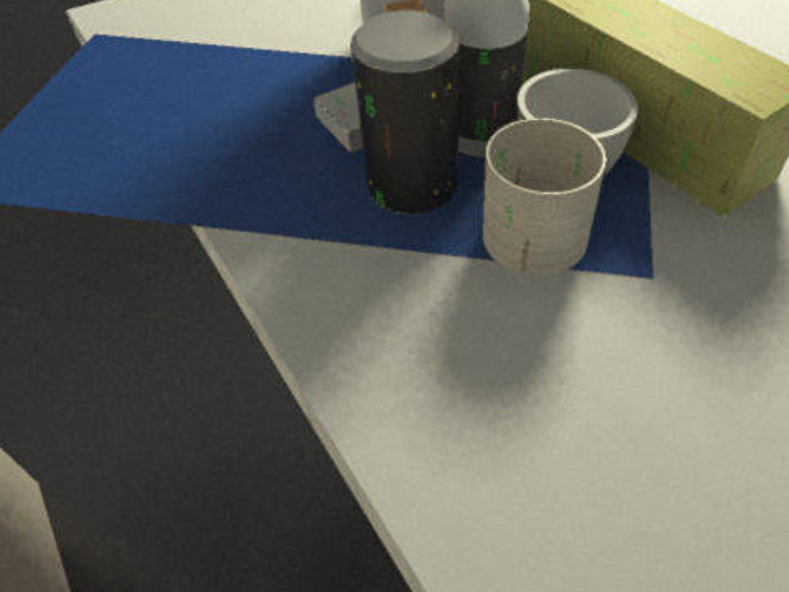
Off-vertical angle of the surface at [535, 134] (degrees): 0
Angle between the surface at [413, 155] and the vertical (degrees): 0
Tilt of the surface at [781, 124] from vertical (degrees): 0
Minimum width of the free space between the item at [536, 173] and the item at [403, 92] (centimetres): 3.0
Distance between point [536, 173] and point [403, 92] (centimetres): 11.8
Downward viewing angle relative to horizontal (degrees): 50
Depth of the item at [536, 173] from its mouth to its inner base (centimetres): 6.6
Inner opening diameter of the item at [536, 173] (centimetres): 7.0
